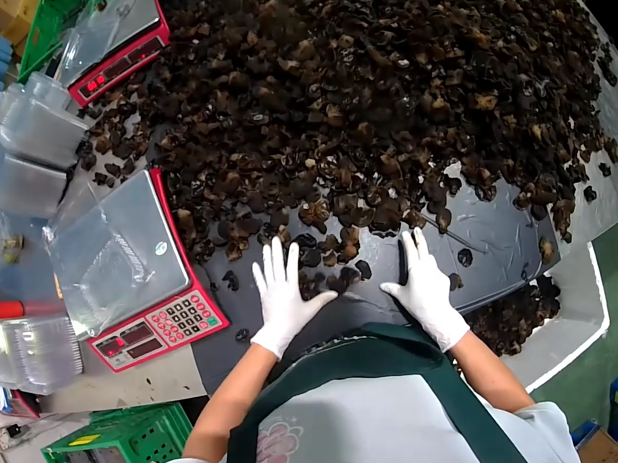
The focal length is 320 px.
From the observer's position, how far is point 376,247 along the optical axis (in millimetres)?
530

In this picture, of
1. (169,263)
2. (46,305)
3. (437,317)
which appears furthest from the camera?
(46,305)

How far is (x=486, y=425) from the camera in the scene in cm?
19.6

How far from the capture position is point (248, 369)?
0.441m

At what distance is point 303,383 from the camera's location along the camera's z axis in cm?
28.3

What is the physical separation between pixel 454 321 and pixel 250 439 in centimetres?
31.9

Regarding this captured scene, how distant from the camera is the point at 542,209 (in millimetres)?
480

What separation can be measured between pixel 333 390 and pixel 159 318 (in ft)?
1.183

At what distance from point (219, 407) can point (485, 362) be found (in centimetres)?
38.0

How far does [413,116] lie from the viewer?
500 mm

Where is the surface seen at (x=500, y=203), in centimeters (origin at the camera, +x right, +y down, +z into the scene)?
(35.1, -5.3, 51.0)

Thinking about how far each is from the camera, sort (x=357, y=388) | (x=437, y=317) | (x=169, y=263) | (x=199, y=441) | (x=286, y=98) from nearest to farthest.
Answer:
(x=357, y=388), (x=199, y=441), (x=437, y=317), (x=169, y=263), (x=286, y=98)

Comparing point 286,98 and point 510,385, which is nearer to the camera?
point 510,385

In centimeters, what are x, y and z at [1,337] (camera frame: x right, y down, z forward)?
(-68.2, 23.4, 43.9)

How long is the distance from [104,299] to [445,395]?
527 millimetres

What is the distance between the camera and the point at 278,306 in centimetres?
50.8

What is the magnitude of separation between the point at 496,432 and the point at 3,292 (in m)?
1.226

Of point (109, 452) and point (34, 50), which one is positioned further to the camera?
point (34, 50)

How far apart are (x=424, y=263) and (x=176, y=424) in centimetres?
66.7

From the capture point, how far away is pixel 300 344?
504 millimetres

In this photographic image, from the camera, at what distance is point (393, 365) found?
28.4 cm

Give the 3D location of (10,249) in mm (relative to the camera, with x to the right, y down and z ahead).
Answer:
(-792, 38, 580)

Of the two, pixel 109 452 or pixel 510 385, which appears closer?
pixel 510 385
